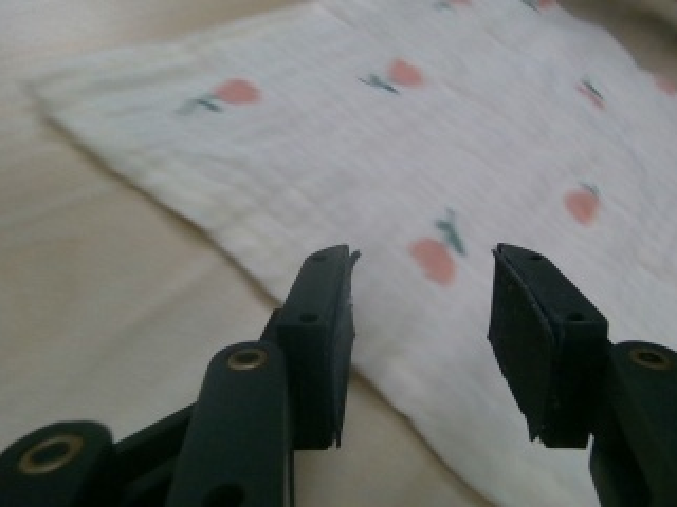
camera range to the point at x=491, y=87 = 21.9 cm.
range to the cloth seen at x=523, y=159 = 19.6 cm.
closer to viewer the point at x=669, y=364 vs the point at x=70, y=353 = The point at x=669, y=364.
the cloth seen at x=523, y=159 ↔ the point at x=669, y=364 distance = 14.9 cm.
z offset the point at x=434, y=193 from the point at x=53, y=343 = 5.5 cm.
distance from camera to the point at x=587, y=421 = 7.3 cm.
